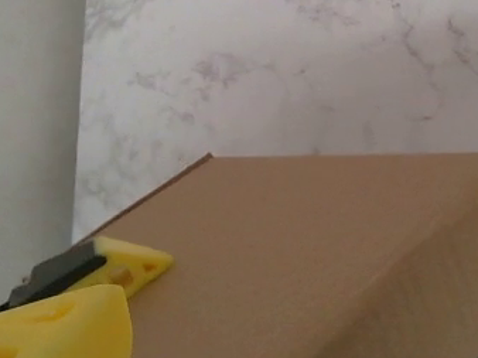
**Question:** How far is the plain brown cardboard box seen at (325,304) from my fingertips? Say it as you would aloud.
**Answer:** Nine centimetres

